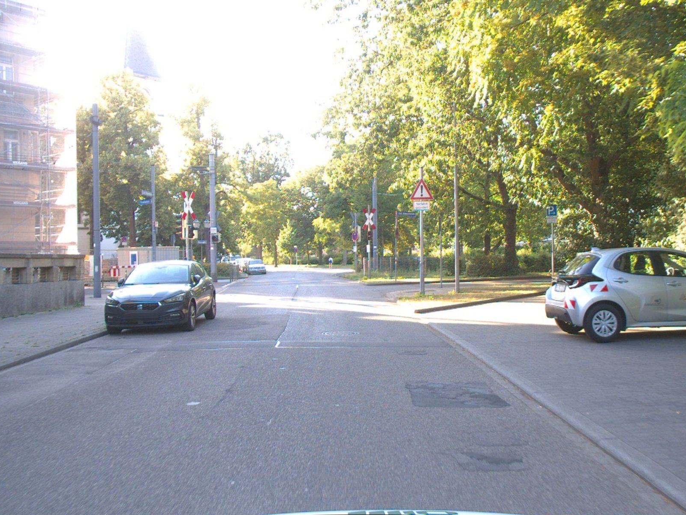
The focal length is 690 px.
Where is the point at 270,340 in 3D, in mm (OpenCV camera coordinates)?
(-1324, 1443, 12782)

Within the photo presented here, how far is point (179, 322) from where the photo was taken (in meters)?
14.4

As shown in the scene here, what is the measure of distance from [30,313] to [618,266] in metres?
14.5

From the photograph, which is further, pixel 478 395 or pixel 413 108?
pixel 413 108

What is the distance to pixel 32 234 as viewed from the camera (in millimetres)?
37663

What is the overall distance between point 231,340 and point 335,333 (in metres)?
2.21

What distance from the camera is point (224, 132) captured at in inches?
2509

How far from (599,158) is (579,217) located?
2.15 metres

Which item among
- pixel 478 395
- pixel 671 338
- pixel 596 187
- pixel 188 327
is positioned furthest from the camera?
pixel 596 187

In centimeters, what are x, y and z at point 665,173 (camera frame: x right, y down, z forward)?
(869, -216, 1835)

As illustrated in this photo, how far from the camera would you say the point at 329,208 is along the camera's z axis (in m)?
57.6

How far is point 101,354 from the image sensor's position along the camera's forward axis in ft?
38.1

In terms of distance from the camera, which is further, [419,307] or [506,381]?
[419,307]

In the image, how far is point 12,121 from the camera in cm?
3775

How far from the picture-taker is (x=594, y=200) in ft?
82.3

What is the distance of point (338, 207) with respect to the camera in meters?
57.6

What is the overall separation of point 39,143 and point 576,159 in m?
28.5

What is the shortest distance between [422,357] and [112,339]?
6.66m

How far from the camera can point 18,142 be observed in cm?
3838

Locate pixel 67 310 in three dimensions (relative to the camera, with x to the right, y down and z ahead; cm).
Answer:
(-769, 142, 1963)

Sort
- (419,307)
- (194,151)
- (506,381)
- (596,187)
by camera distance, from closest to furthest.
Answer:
1. (506,381)
2. (419,307)
3. (596,187)
4. (194,151)

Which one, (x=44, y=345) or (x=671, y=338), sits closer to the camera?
(x=671, y=338)

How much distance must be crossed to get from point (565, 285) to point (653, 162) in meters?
16.1
